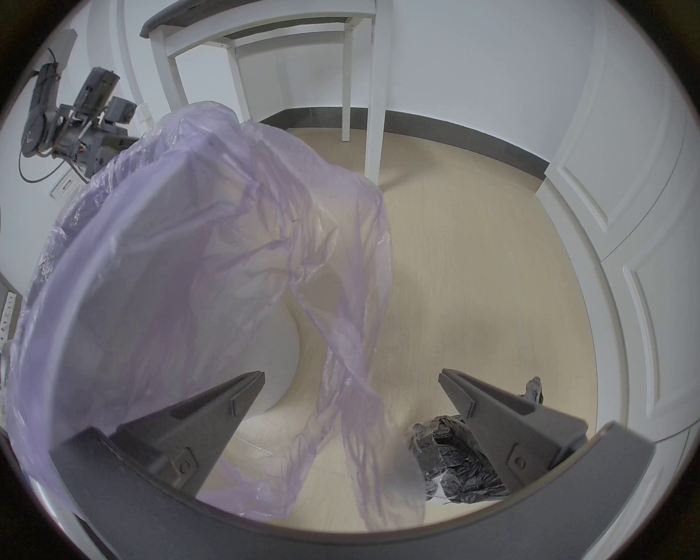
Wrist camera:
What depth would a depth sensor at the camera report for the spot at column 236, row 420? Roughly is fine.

roughly 6 cm

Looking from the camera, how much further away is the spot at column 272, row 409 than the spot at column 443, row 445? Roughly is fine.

roughly 10 cm

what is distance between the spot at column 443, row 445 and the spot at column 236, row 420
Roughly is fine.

roughly 13 cm

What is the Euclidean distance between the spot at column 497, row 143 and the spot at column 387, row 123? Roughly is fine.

roughly 47 cm

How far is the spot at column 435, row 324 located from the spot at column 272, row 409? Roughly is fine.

roughly 25 cm

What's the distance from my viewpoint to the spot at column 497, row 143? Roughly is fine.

roughly 54 cm

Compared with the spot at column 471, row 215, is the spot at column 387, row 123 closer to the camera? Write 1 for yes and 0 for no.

0

